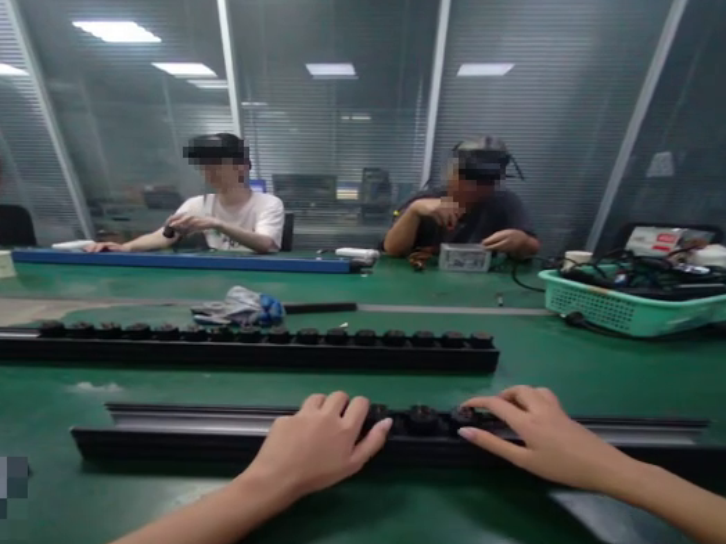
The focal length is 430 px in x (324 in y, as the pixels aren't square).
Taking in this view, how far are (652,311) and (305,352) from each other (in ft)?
2.048

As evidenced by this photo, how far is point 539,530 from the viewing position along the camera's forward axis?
0.904 ft

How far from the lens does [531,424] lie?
32.3 cm

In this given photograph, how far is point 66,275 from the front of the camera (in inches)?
61.42

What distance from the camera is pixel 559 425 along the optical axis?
32.2 centimetres

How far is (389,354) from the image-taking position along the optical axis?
627 millimetres

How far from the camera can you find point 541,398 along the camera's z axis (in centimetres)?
36.7

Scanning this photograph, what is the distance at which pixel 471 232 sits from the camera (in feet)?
6.023

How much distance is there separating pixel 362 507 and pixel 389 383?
0.272 m

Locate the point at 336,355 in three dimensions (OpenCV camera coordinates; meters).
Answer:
(-0.039, 0.162, 0.625)

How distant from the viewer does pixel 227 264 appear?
1443mm

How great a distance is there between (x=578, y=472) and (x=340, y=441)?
182mm

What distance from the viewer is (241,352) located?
0.630 meters

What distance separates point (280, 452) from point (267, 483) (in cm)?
3.2

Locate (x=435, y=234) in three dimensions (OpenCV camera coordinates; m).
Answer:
(0.269, -0.170, 1.730)

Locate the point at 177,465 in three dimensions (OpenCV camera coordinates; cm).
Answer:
(-17.9, 24.0, 36.3)

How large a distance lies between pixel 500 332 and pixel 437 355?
0.246 metres
